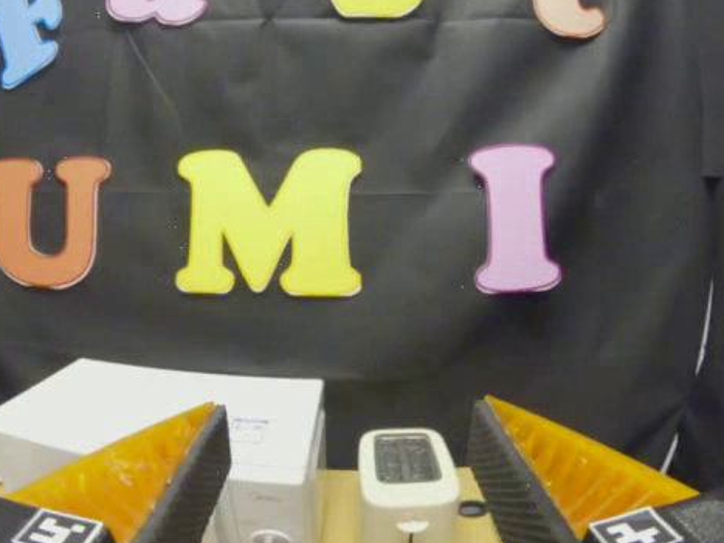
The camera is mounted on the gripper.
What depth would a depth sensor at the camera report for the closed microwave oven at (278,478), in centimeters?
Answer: 47.2
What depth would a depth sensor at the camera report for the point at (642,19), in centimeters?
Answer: 81.6
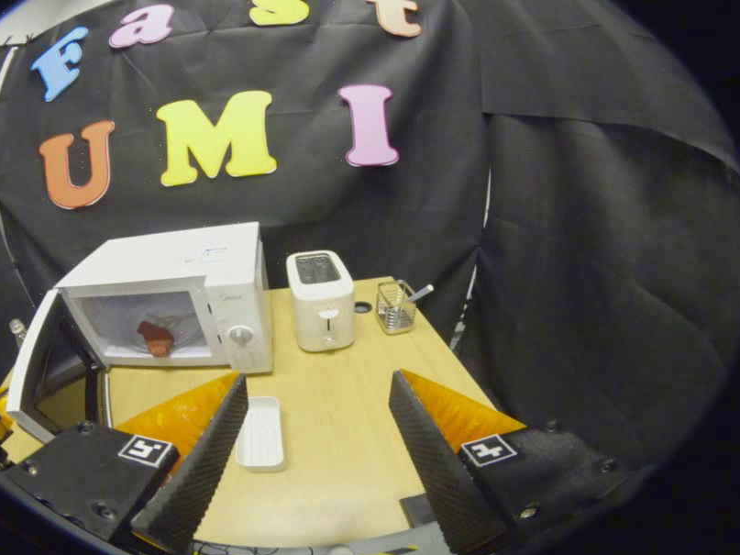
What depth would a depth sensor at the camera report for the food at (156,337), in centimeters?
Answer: 49.6
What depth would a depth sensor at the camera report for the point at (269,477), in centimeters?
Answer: 32.6
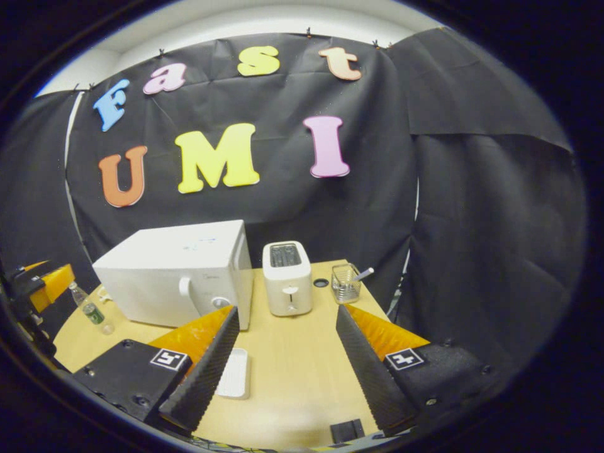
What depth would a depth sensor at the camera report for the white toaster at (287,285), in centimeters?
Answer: 49.2
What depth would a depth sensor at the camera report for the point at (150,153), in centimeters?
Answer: 64.4
